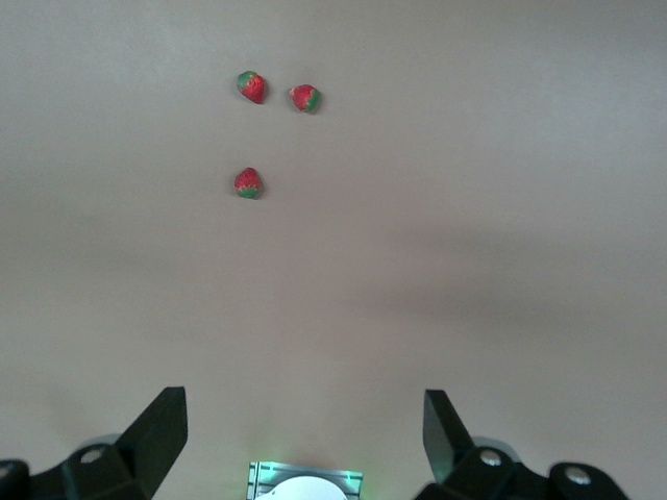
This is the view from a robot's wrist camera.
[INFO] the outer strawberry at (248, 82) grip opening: 3.1 cm
